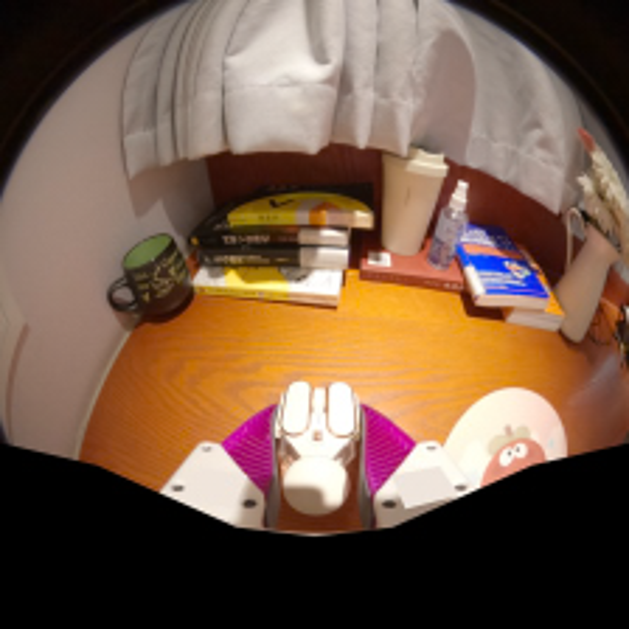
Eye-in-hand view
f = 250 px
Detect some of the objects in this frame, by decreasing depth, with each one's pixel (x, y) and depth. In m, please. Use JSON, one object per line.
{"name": "book", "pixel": [380, 265], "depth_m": 0.336}
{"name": "book", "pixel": [212, 231], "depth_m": 0.329}
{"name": "book", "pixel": [327, 206], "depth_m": 0.314}
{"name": "book", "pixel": [287, 256], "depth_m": 0.313}
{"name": "book", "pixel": [315, 287], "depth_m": 0.302}
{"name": "book", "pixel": [495, 270], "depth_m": 0.288}
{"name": "clear spray bottle", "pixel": [453, 220], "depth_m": 0.271}
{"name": "white travel cup", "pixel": [411, 183], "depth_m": 0.262}
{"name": "black mug", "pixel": [158, 276], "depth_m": 0.255}

